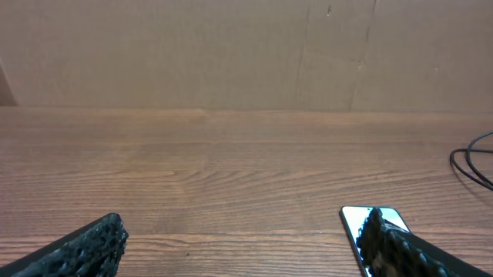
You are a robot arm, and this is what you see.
| measured fingertip distance to the phone at pixel x=353, y=214 (m) | 0.27 |
